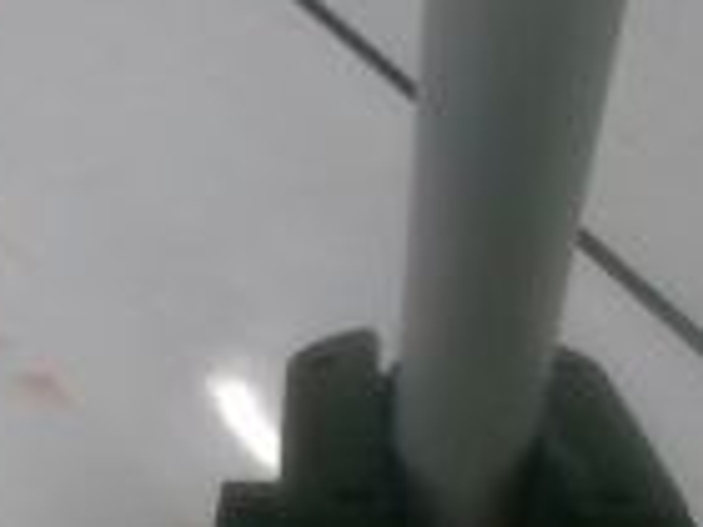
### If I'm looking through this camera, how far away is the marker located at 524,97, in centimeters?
7.0 cm

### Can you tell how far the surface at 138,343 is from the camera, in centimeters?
14.6 cm

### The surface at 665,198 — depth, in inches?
7.2 in

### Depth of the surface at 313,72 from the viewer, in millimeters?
191 mm

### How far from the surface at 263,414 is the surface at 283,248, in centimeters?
3.0 cm

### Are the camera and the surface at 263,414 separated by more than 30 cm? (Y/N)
N

